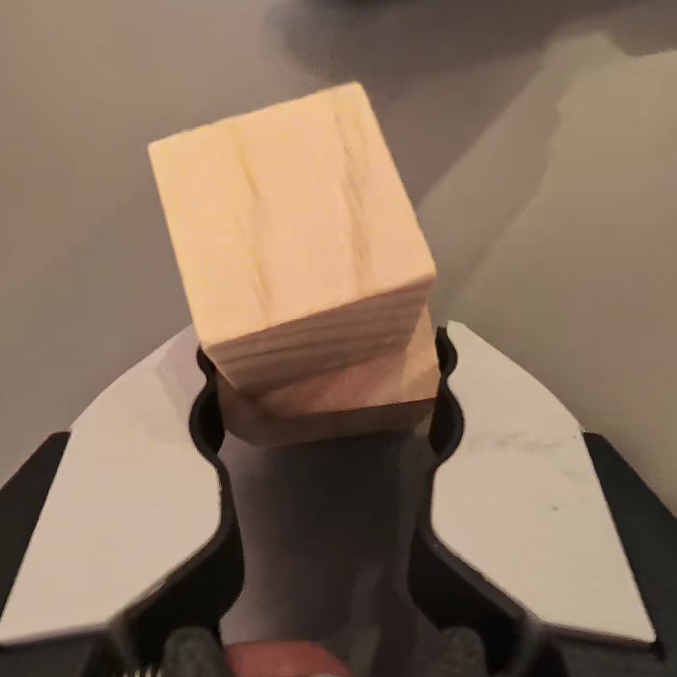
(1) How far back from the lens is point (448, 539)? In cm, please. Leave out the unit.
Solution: 7.0
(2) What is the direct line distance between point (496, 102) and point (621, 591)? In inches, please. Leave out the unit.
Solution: 7.1
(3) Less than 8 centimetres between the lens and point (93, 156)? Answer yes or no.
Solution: No.
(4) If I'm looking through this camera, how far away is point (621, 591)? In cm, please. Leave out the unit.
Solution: 6.4
